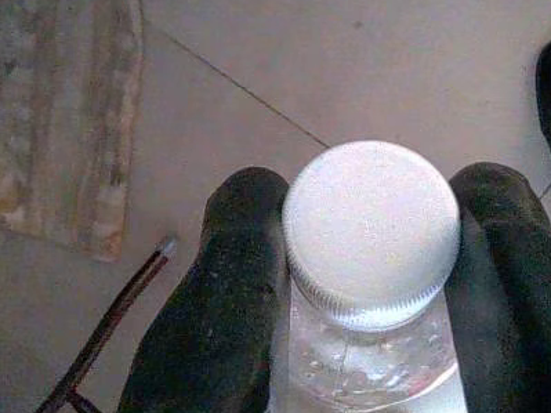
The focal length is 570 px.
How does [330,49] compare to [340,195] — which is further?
[330,49]

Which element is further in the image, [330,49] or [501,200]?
[330,49]

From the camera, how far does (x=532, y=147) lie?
0.58m

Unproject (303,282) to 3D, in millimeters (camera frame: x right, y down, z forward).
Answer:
(4, 11, 84)

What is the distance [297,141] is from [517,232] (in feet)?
2.02

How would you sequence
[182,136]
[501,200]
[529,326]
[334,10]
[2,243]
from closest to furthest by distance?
[529,326]
[501,200]
[334,10]
[182,136]
[2,243]

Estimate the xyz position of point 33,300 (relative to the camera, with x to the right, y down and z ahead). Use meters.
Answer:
(-0.375, 0.146, 0.921)

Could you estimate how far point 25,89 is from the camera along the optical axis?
799 mm

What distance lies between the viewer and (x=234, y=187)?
93 millimetres

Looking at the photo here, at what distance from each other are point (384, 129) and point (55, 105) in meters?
0.46

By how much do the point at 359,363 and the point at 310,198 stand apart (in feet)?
0.13

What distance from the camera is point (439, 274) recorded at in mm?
81

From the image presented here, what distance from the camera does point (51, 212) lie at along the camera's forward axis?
843 mm

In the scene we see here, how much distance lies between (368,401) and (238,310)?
61 mm

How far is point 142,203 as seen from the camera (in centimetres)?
79.5

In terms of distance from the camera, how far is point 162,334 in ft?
0.21

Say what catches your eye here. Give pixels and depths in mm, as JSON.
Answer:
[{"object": "white screw cap", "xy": [370, 236], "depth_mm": 83}, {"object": "tiled floor", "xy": [405, 8], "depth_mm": 590}]

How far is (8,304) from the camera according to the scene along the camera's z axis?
37.11 inches
